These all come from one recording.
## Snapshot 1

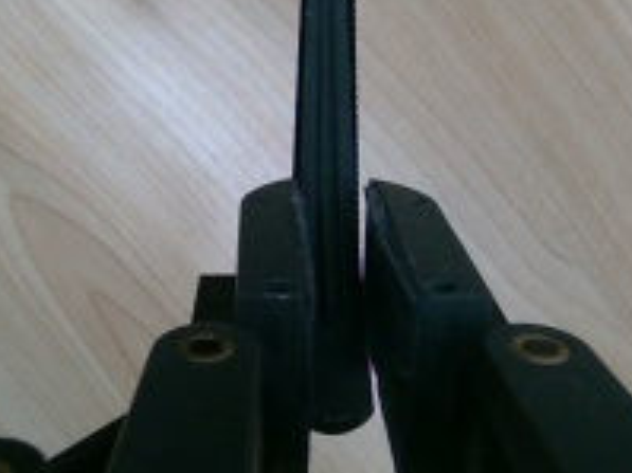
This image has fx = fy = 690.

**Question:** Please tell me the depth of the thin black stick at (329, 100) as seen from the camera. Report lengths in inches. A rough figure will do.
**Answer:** It's 4 inches away.

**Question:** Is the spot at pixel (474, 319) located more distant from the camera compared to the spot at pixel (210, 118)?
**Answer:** No.

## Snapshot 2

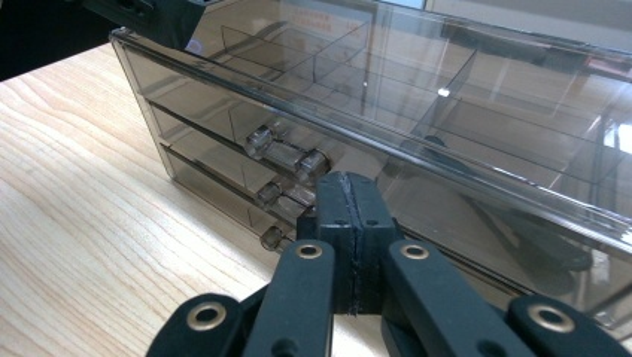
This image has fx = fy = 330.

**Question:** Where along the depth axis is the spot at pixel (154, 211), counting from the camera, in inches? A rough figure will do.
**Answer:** It's 8 inches away.

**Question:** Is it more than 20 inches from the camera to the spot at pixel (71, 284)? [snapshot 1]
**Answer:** No.

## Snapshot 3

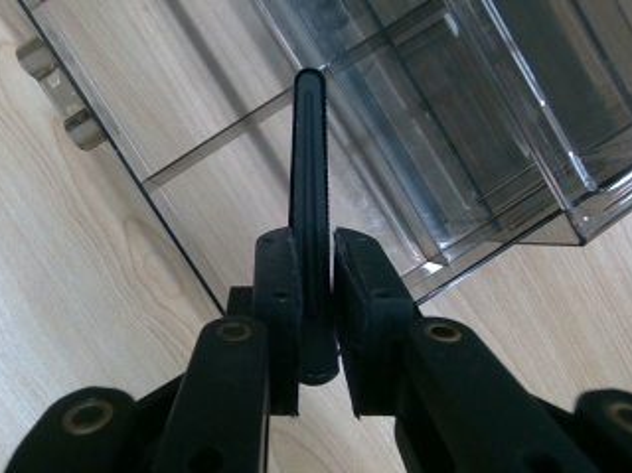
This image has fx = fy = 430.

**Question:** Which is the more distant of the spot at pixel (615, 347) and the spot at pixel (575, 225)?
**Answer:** The spot at pixel (615, 347) is farther.

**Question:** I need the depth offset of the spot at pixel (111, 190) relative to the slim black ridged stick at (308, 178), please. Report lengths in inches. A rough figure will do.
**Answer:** Just about 4 inches.

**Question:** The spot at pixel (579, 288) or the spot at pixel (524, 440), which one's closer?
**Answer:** The spot at pixel (524, 440), it seems.

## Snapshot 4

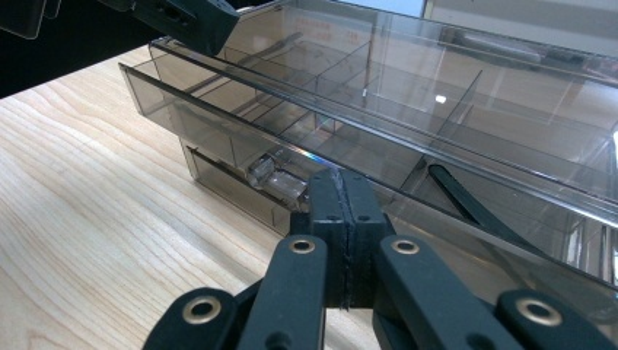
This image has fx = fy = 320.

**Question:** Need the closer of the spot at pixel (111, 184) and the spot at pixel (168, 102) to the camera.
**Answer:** The spot at pixel (168, 102), by the look of it.

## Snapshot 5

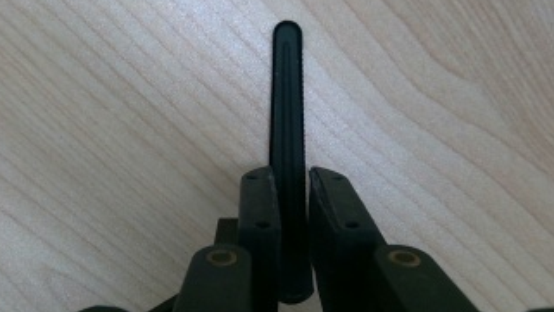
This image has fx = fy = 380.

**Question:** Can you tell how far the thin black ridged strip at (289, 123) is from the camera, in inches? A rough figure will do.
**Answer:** That's 4 inches.

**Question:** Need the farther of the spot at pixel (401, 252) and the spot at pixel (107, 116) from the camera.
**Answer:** Farther: the spot at pixel (107, 116)

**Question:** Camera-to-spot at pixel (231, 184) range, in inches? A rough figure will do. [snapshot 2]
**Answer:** 7 inches.

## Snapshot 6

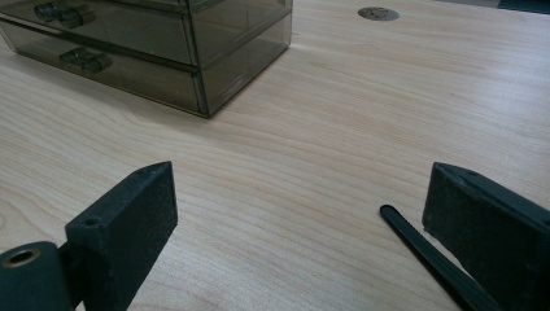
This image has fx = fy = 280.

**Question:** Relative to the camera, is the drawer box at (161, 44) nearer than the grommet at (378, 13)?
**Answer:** Yes.

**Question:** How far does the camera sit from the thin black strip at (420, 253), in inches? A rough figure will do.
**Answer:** I'd say 5 inches.

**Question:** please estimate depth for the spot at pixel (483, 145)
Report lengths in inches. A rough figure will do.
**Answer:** Somewhere near 7 inches.

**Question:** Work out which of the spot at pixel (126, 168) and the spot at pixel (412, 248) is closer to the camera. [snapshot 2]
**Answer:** The spot at pixel (412, 248) sits closer.

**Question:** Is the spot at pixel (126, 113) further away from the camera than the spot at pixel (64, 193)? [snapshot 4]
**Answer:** Yes.

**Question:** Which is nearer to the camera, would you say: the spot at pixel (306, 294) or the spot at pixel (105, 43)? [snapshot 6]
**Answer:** The spot at pixel (306, 294), it seems.

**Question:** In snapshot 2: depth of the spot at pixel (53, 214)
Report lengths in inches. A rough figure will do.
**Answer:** It's roughly 8 inches from the lens.

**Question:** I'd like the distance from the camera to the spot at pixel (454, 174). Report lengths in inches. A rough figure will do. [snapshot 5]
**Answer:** 5 inches from the camera.

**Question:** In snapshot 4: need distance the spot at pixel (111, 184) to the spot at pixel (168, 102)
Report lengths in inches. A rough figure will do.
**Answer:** About 4 inches apart.

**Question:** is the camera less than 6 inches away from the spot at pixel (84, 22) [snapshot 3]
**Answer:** No.

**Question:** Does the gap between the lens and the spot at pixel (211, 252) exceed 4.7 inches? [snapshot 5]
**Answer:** No.

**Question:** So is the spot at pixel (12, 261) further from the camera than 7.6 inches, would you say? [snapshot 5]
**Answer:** No.

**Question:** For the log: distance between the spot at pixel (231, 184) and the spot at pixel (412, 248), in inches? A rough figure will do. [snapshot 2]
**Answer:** Somewhere around 5 inches.

